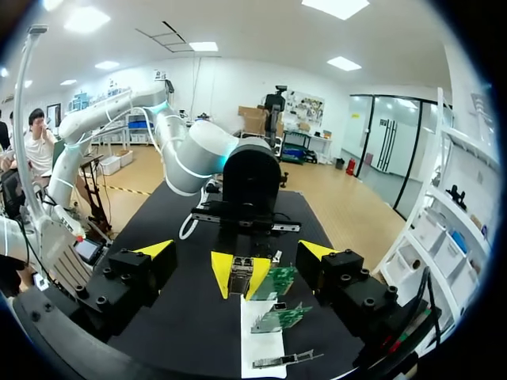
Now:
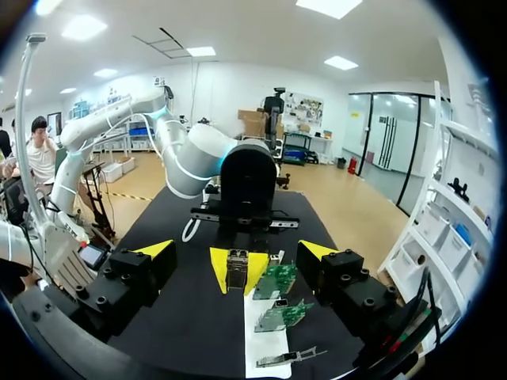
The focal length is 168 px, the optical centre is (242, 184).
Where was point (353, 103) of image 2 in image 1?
[354, 104]
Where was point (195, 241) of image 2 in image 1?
[193, 238]
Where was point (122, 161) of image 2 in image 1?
[120, 155]
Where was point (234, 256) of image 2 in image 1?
[238, 265]
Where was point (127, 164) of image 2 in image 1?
[126, 157]
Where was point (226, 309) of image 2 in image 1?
[223, 309]
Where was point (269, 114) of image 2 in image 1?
[270, 112]
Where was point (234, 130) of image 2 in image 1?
[233, 126]
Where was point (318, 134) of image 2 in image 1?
[317, 133]
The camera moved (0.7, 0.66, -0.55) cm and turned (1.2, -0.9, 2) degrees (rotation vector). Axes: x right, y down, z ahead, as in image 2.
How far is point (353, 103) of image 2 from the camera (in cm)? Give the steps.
In image 1: (354, 104)
Lens distortion: too large to triangulate
Estimated depth ≈ 364.5 cm
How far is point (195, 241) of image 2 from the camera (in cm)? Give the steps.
In image 1: (193, 238)
Lens distortion: small
Corrected for the turn = (193, 238) rotated by (-1.2, 0.9, -2) degrees = (197, 243)
Parallax in x = 197 - 195 = 2 px, too small to triangulate
Estimated depth ≈ 45.8 cm
